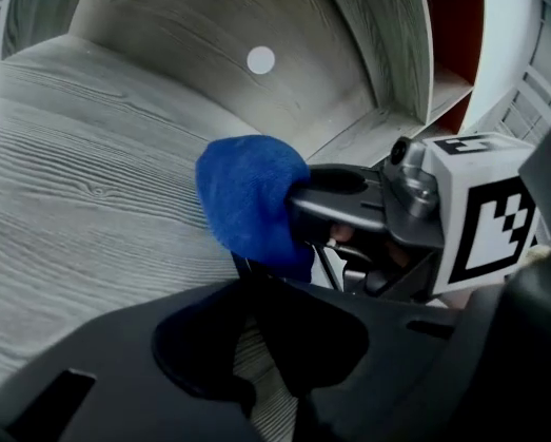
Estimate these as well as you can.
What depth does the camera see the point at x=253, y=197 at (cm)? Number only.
9.2

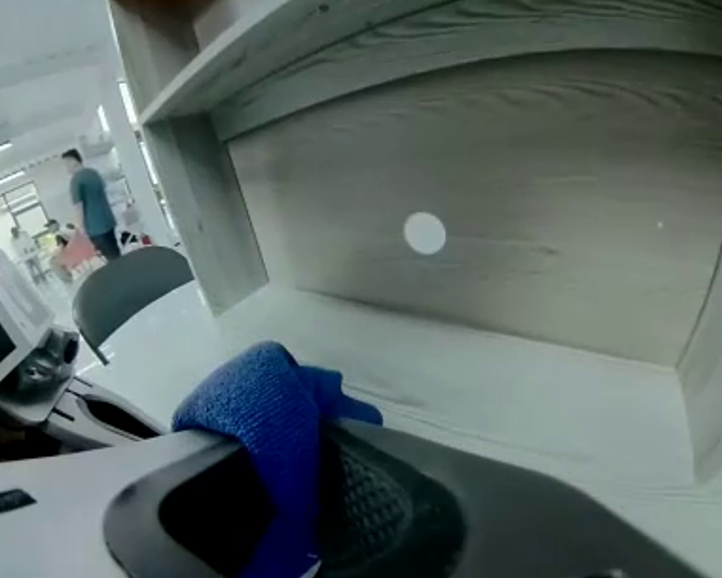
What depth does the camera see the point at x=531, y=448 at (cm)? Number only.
21.3

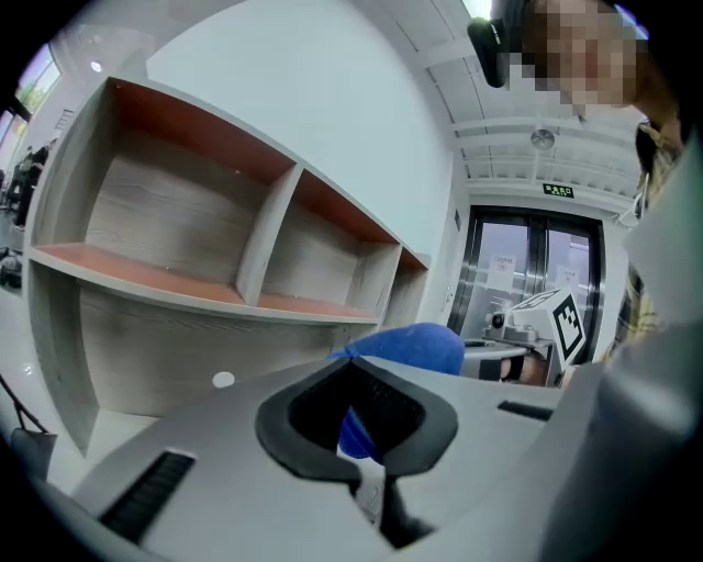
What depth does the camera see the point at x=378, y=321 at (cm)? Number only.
40.8

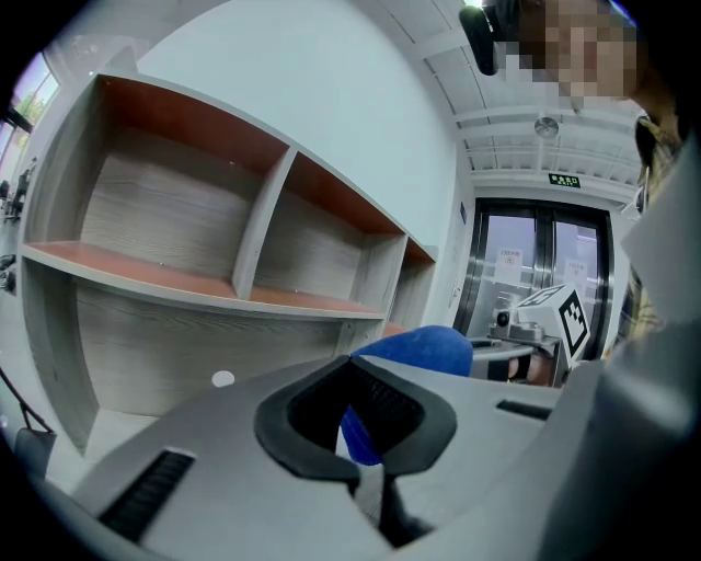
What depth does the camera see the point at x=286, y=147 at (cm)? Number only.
17.5

